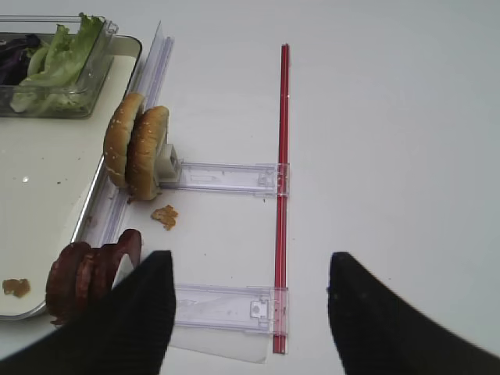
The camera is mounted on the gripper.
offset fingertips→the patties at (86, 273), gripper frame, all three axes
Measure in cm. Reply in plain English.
The gripper-frame move from the fingertips to the patties at (86, 273) is 11.3 cm left, 9.2 cm down and 11.8 cm forward.
